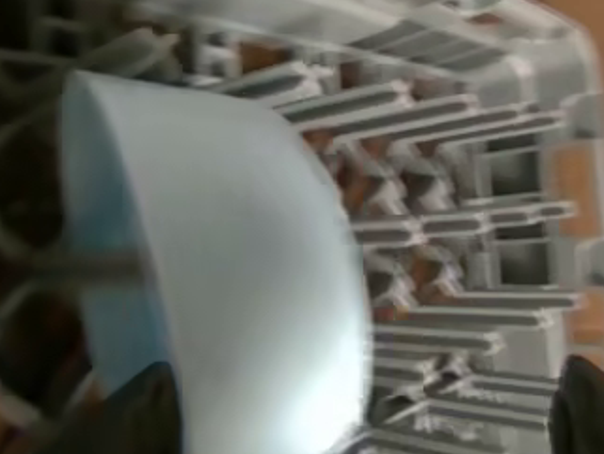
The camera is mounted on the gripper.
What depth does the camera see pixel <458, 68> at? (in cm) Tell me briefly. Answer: From the viewpoint of this photo, pixel <458, 68> is 37.2 cm away.
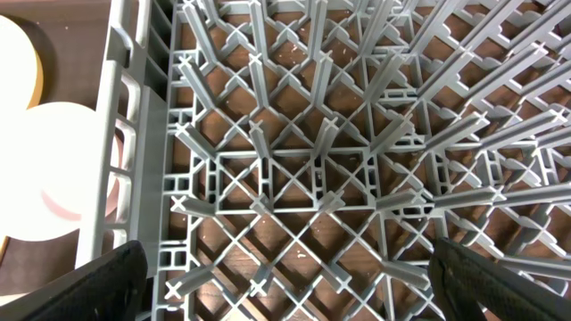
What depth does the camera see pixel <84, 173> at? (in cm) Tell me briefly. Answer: From the viewpoint of this photo, pixel <84, 173> is 28.7 cm away.
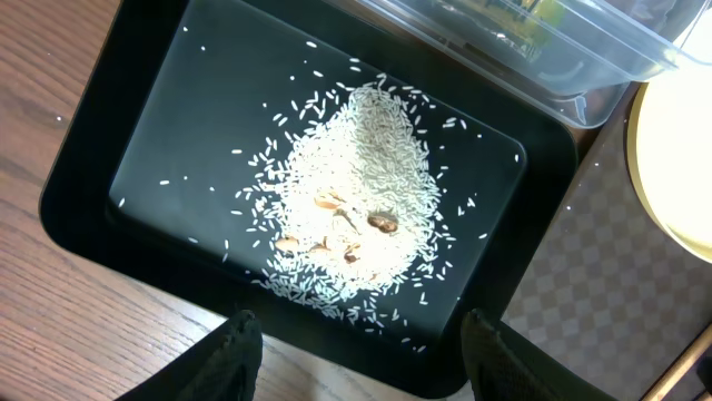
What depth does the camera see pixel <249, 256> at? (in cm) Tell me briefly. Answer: From the viewpoint of this photo, pixel <249, 256> is 24.6 cm away.
